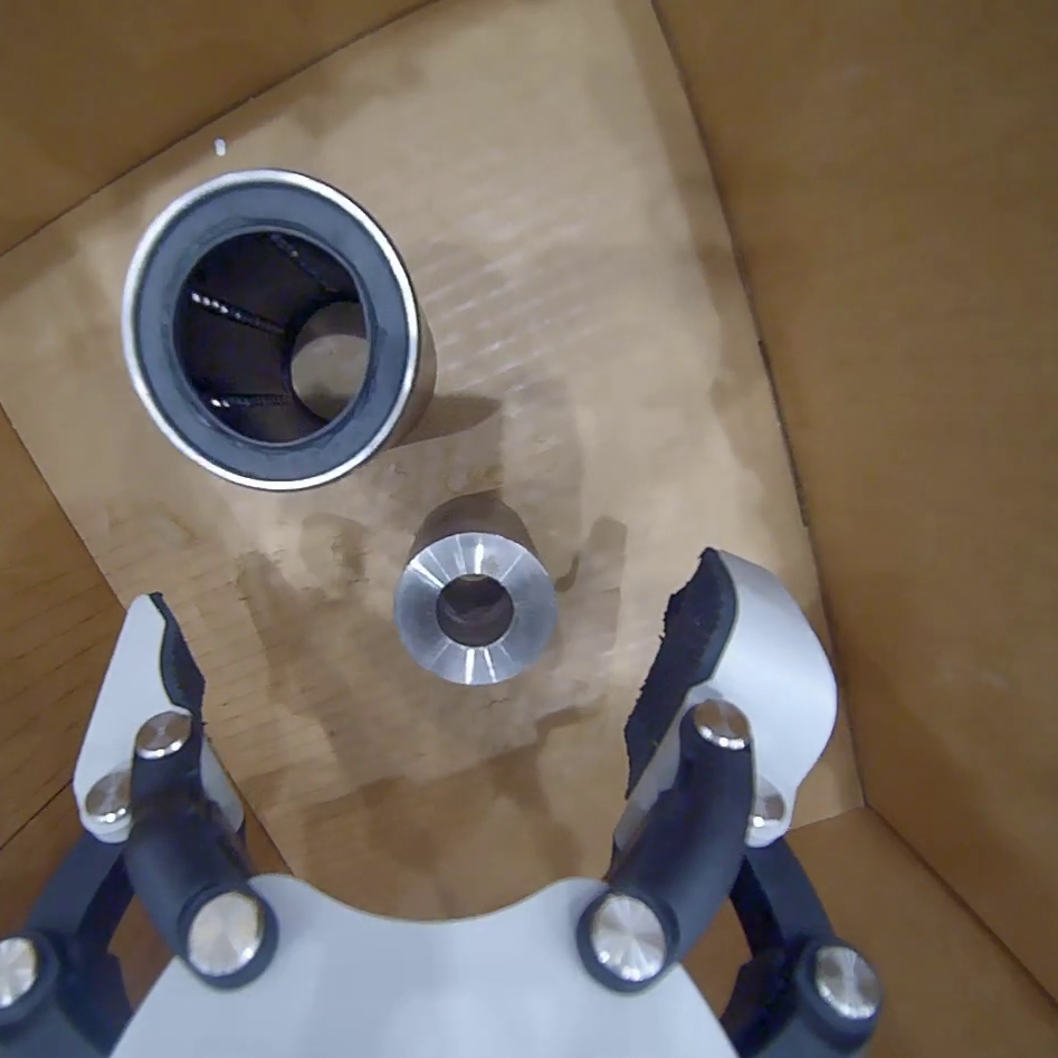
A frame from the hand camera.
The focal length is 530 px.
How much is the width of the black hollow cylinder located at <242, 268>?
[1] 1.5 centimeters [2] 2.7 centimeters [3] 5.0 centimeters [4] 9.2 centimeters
3
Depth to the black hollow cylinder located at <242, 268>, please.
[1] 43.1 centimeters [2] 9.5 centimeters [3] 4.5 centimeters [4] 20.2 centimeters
2
